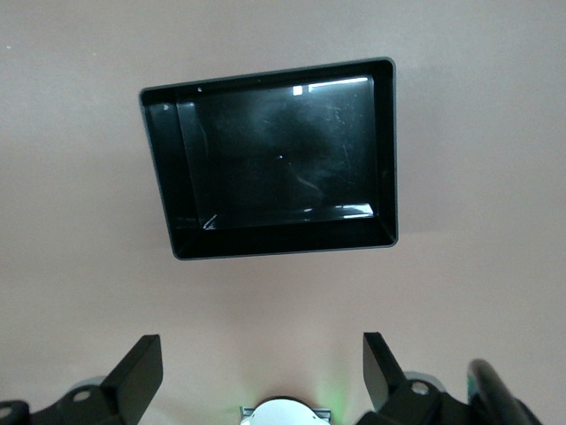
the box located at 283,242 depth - 20.1 in.
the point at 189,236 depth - 21.3 in.
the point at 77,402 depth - 3.9 in.
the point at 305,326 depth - 25.1 in.
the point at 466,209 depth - 21.2 in.
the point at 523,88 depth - 18.8 in.
